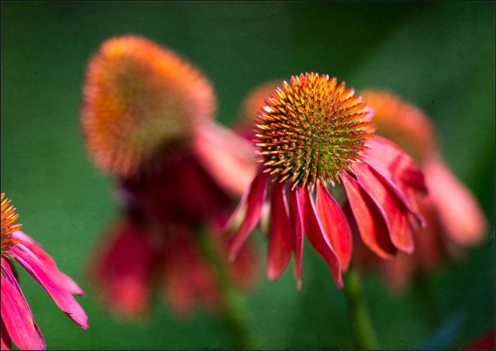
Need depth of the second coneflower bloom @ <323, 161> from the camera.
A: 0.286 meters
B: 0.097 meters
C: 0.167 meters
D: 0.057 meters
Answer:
C
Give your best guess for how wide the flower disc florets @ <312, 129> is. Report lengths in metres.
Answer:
0.029 meters
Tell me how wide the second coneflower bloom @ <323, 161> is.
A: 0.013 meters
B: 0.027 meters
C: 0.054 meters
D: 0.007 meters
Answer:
C
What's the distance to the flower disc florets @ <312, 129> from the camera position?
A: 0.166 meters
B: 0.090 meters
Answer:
A
